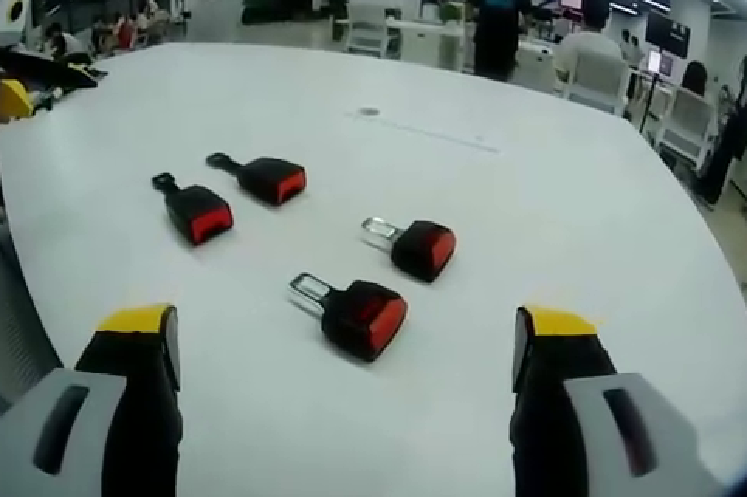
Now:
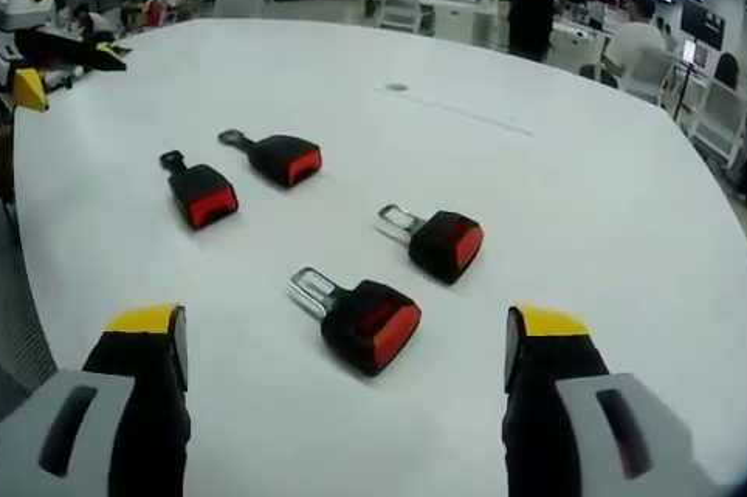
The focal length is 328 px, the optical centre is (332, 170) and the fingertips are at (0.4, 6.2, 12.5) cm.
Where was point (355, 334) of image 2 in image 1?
[353, 324]
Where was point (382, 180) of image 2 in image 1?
[359, 197]
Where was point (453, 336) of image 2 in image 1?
[438, 326]
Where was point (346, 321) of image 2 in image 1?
[343, 314]
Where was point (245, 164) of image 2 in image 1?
[234, 185]
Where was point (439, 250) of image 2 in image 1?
[418, 254]
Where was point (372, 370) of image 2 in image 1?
[369, 356]
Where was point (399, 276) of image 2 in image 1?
[384, 277]
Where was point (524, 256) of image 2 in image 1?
[495, 257]
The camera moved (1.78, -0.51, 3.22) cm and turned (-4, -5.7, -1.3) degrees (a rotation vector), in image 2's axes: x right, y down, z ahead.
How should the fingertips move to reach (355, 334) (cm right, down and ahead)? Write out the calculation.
In image 1: (353, 324)
Lens distortion: significant, but it mostly cancels in the depth
Corrected for the turn = (353, 324) rotated by (4, 5.7, 1.3) degrees = (382, 299)
Shift in y = 299 - 334 = -35 px
Pixels from centre = 299 - 170 = 129 px
Depth = (focal length * move down - pixels from centre * move ahead) / shift = (328 * (-0.51) - 129 * 3.22) / (-35) = (-167.28 - 415.38) / (-35) = -582.66 / (-35) = 16.6 cm
Right of the camera ~ 1.3 cm
Down from the camera ~ 9.2 cm
Offset = (right, down, depth) - fingertips = (1.3, 9.2, 16.6) - (0.4, 6.2, 12.5) = (0.9, 3.0, 4.1) cm
Between the fingers? no
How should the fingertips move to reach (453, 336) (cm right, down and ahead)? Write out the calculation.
In image 1: (438, 326)
Lens distortion: too large to triangulate
Estimated depth ~ 18.4 cm
Right of the camera ~ 7.9 cm
Down from the camera ~ 10.9 cm
Offset = (right, down, depth) - fingertips = (7.9, 10.9, 18.4) - (0.4, 6.2, 12.5) = (7.5, 4.7, 5.9) cm
Between the fingers? no
